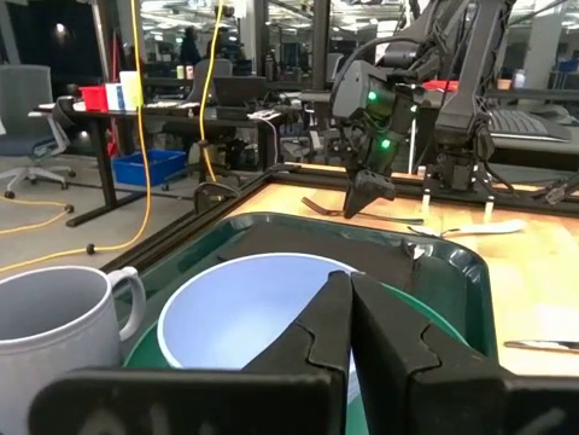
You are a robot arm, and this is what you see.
<question>4.1 metres: is point (152, 168) farther than that from the camera? (yes/no)</question>
<answer>No</answer>
<question>Point (188, 38) — depth (meters)?</question>
<answer>3.58 metres.</answer>
<question>dist point (129, 82) to point (92, 314) (meters)?</question>
<answer>I get 2.12 metres.</answer>
<question>Point (92, 314) — depth (meters)?</question>
<answer>0.24 metres from the camera.</answer>
<question>Depth of point (129, 82) from the viewer (meters)?</question>
<answer>Approximately 2.08 metres.</answer>
<question>Find the depth of point (156, 303). Measure in meters.</question>
<answer>0.40 metres or so.</answer>
<question>How far apart are point (398, 97) and point (152, 168) in real space, point to point (meters)?</question>
<answer>The distance is about 2.62 metres.</answer>
